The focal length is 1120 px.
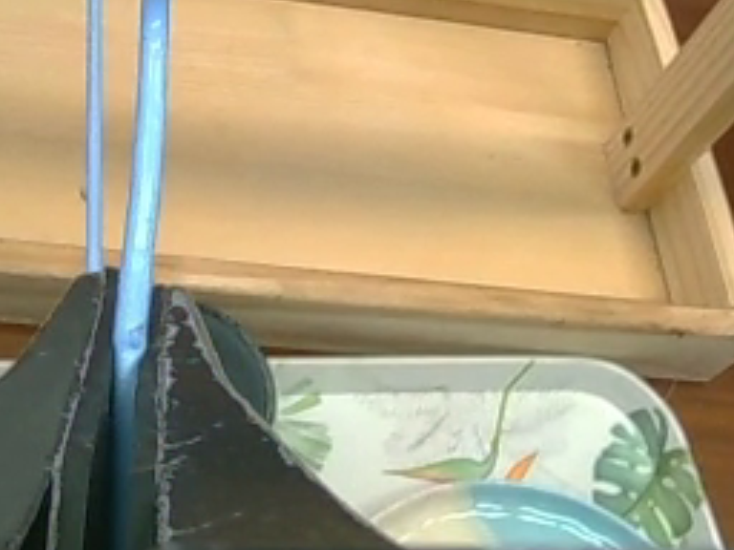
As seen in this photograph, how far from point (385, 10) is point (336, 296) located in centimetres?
22.8

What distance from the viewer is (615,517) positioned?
53.7 cm

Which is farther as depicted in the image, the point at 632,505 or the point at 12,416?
the point at 632,505

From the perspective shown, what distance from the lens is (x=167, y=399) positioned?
0.100 meters

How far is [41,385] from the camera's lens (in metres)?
0.102

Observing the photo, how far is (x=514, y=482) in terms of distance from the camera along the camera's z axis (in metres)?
0.535

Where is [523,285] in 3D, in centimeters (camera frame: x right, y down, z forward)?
(7.9, 0.3, 60.3)

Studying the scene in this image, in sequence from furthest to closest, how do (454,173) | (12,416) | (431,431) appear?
(454,173), (431,431), (12,416)

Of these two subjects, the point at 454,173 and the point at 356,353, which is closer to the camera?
the point at 356,353

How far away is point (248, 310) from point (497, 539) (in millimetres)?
146

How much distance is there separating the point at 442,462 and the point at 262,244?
134 millimetres

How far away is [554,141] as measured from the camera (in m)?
0.657

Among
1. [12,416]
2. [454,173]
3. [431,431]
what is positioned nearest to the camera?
[12,416]

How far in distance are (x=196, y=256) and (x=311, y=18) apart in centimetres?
20.6

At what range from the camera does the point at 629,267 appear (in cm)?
63.0

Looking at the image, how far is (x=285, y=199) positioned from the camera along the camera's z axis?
58.2 centimetres

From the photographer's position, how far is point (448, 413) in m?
0.555

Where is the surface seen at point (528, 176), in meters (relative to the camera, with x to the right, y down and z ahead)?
(0.088, -0.056, 0.639)

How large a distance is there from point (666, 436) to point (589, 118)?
195 millimetres

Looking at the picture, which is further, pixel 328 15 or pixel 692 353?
pixel 328 15

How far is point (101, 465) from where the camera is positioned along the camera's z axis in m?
0.090

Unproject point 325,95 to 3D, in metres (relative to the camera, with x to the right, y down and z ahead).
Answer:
(-0.024, -0.100, 0.623)

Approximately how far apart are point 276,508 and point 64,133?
510 mm
